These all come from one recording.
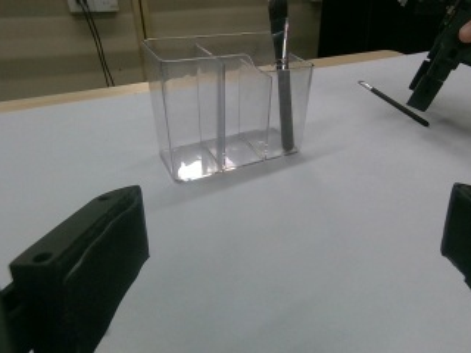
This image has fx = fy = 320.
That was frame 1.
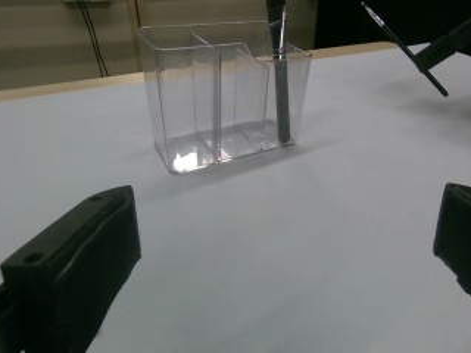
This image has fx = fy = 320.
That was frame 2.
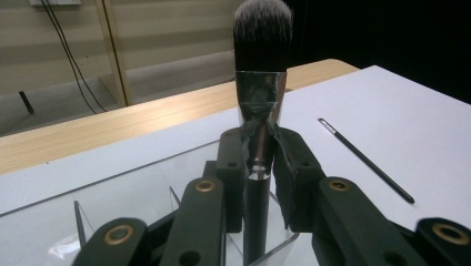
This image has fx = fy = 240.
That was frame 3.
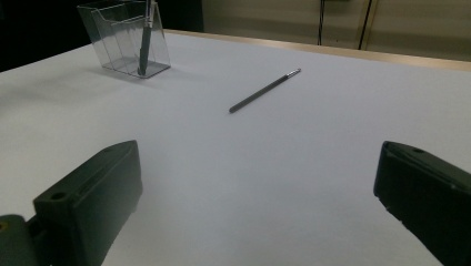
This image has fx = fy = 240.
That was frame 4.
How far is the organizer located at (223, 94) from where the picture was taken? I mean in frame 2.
24.1cm
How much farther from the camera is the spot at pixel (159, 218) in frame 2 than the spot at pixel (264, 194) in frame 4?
4.0cm
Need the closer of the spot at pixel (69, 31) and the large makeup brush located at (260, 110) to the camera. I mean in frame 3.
the large makeup brush located at (260, 110)
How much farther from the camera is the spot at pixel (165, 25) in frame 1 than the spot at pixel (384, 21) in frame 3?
48.8cm
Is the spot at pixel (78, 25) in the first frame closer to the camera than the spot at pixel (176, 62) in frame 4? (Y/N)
N
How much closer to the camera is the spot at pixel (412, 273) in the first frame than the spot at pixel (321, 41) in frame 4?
122.9cm
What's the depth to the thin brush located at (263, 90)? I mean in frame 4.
31.4cm
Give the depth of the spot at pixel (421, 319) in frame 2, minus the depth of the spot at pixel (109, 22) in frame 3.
-97.8cm
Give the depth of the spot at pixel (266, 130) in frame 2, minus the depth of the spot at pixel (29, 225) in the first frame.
4.9cm
